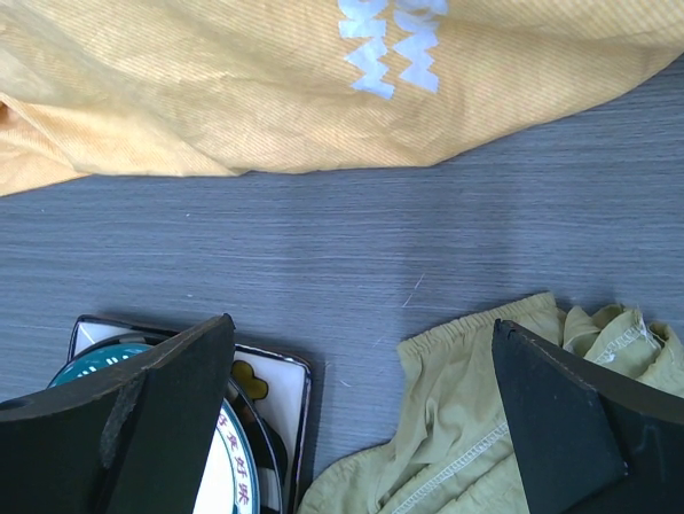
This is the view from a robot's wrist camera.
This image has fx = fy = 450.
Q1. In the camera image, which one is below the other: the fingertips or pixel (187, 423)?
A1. pixel (187, 423)

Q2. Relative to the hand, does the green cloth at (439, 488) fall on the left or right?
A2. right

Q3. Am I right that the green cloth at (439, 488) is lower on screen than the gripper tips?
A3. yes

